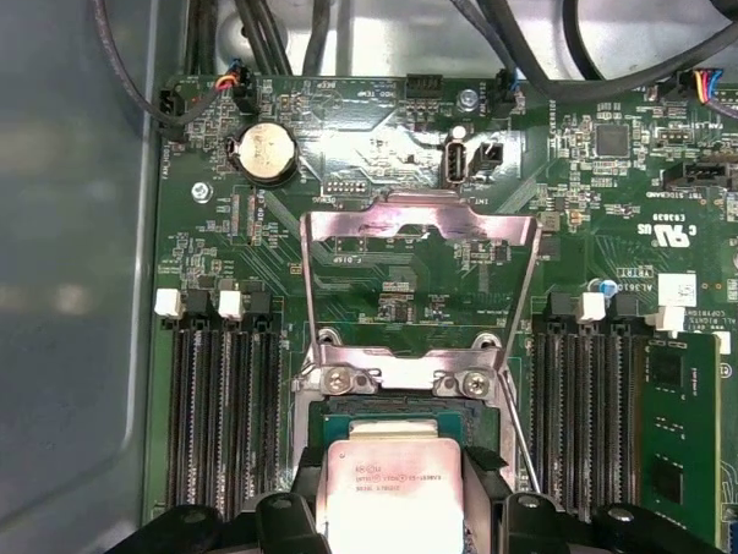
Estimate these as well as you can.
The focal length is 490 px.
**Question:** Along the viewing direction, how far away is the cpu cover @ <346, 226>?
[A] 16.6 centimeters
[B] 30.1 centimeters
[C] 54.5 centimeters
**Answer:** A

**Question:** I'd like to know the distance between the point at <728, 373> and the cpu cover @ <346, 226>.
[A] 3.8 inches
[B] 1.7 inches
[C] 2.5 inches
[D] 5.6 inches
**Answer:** D

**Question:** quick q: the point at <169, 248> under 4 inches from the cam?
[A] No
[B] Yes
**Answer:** A

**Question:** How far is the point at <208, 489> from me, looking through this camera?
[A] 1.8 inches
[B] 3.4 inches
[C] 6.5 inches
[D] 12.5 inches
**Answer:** C

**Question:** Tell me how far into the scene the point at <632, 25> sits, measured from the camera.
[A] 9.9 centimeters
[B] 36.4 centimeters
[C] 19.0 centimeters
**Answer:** C

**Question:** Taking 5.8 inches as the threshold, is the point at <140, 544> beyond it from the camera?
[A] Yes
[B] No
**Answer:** B

